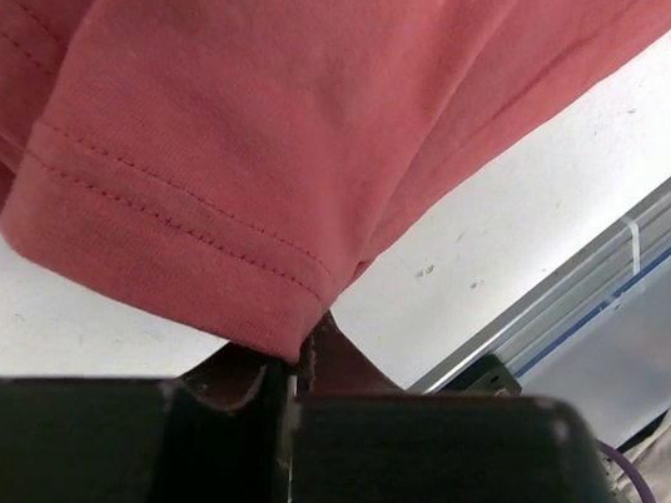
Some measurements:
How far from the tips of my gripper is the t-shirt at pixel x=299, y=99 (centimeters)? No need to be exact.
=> 7 centimeters in a straight line.
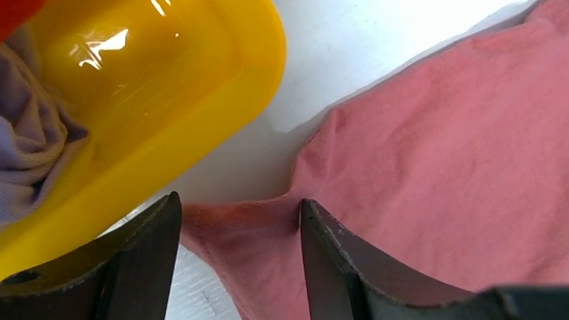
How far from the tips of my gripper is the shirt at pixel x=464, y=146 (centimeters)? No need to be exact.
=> 11 centimeters in a straight line.
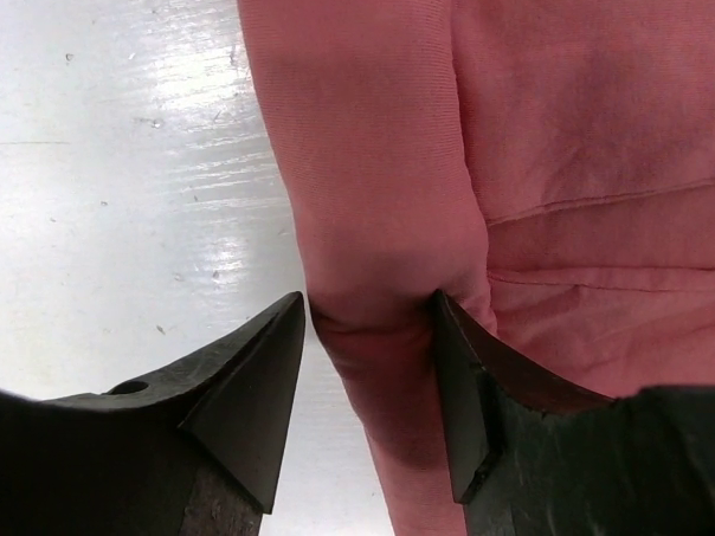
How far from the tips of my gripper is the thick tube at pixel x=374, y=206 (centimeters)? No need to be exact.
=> 3 centimeters in a straight line.
